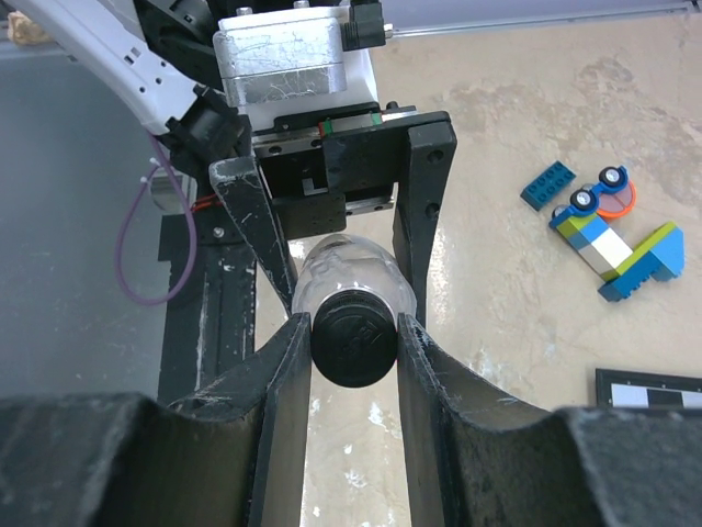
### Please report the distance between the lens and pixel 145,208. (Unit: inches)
23.0in.

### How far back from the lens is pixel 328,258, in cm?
Somewhere near 20.0cm.

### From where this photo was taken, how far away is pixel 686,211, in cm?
Roughly 53.7cm from the viewpoint.

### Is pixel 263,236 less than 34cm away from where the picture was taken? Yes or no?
yes

